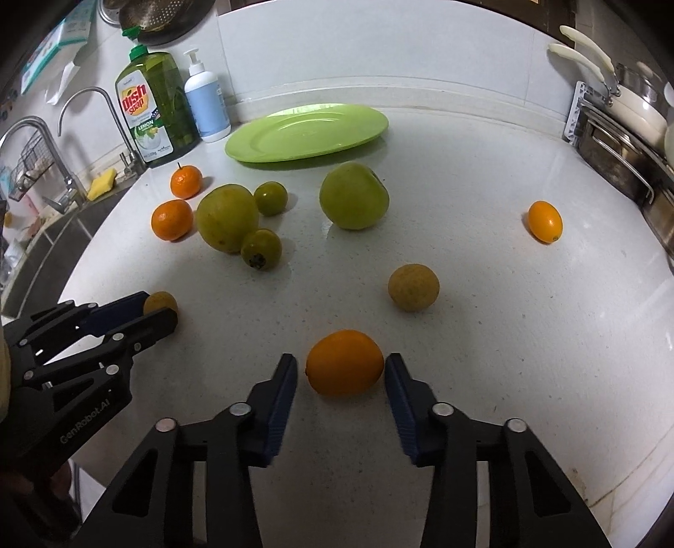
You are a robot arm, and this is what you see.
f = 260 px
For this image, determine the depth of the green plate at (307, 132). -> around 31.4 cm
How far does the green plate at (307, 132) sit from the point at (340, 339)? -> around 31.7 cm
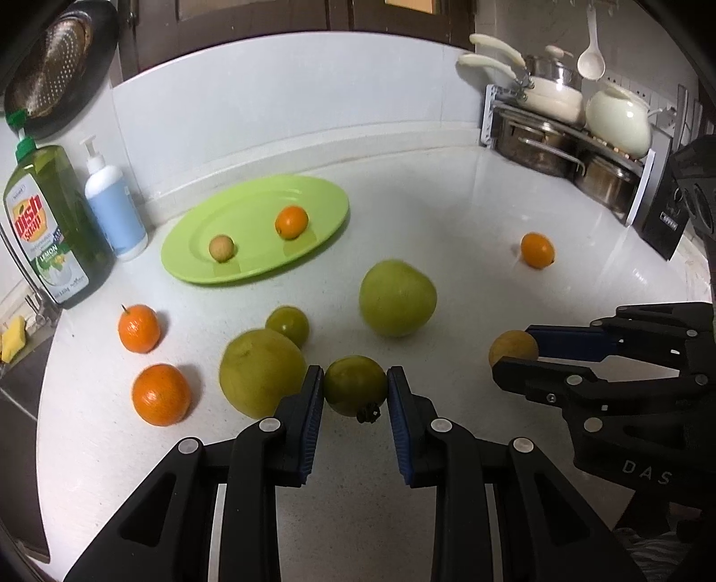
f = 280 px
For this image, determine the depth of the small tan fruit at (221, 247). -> around 23.5 cm
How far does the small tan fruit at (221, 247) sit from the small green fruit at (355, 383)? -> around 19.9 cm
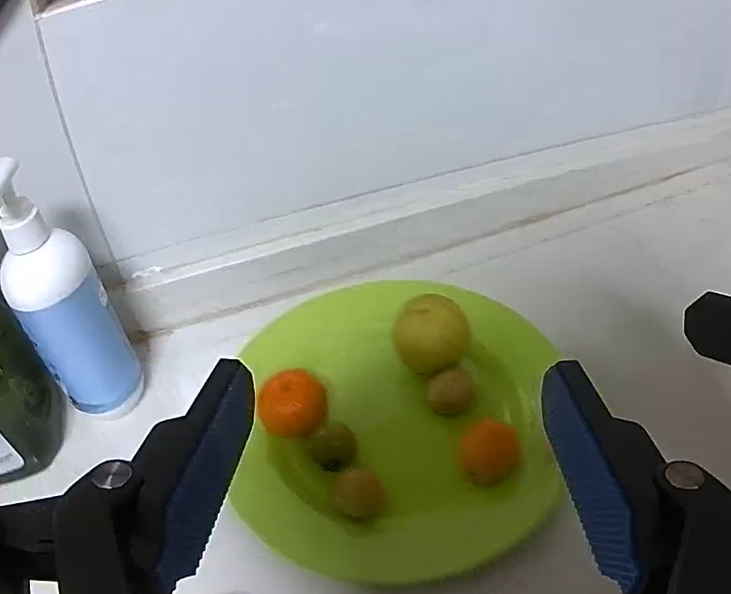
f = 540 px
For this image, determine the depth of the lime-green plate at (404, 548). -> around 25.7 cm
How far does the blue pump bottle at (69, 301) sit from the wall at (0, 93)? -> around 14.0 cm
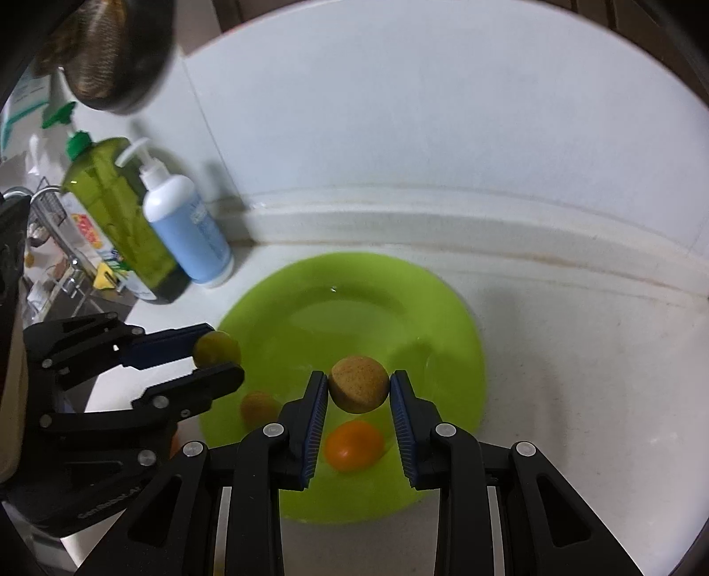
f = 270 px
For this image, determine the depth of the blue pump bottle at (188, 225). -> around 22.0 cm
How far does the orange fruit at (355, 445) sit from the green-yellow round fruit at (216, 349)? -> around 9.3 cm
